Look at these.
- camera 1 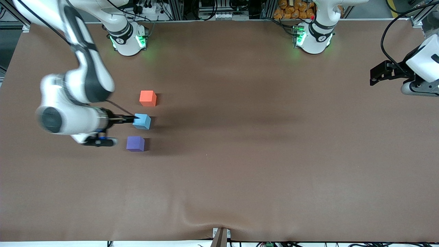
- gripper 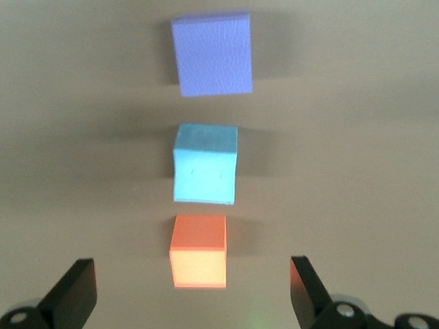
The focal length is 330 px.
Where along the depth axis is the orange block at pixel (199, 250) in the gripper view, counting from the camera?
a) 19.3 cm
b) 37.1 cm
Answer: b) 37.1 cm
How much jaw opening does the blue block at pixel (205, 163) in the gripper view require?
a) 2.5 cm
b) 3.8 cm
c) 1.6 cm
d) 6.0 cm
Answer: d) 6.0 cm
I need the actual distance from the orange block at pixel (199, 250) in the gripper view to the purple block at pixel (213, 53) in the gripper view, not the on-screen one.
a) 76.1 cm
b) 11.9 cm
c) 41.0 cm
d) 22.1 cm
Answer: d) 22.1 cm
